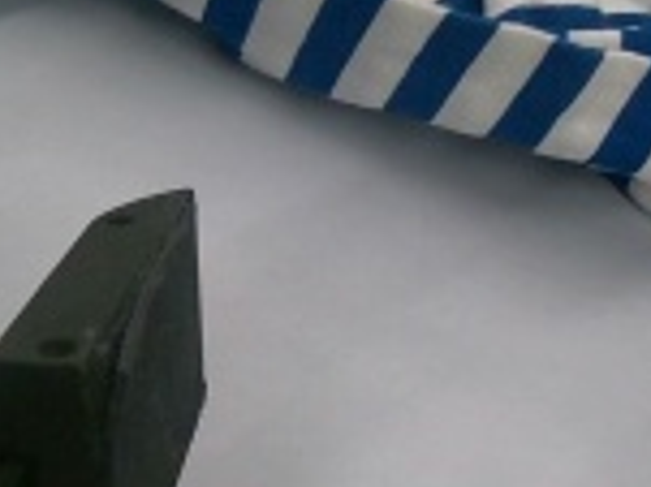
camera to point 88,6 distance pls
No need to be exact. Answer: 188 mm.
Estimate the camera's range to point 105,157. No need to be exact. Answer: 172 mm.
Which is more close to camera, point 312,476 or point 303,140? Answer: Point 312,476.
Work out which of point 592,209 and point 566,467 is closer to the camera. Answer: Point 566,467.
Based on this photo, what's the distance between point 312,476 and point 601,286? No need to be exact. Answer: 77 mm.
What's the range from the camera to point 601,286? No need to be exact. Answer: 193 mm.
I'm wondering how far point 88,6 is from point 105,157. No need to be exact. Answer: 36 mm.
